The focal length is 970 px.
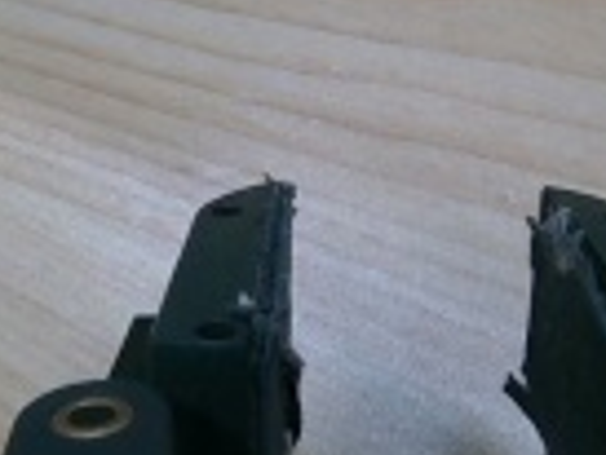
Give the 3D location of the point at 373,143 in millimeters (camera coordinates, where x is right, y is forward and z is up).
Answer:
(11, 147, 13)

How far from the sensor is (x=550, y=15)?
0.525 ft

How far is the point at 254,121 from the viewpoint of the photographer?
0.150 m

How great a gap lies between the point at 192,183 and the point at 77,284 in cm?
2.3

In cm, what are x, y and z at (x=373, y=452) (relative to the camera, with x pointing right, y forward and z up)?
(0.9, 12.0, -2.8)

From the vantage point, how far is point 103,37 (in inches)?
6.33

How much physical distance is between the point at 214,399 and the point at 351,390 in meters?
0.054

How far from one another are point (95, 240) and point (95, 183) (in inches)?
0.40

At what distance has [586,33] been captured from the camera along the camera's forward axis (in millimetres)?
158

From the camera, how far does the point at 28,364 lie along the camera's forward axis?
12.9cm

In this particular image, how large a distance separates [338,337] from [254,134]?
0.037 m

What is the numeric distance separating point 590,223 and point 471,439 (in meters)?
0.041

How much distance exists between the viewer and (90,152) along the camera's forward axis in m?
0.148

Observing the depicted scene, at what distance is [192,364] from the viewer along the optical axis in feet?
0.237

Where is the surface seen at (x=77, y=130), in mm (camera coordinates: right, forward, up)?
(-35, 150, 15)

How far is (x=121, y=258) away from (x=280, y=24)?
5.0cm

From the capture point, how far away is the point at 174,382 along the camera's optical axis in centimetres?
7.3

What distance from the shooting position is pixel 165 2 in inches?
6.48

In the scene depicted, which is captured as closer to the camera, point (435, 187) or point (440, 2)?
point (435, 187)
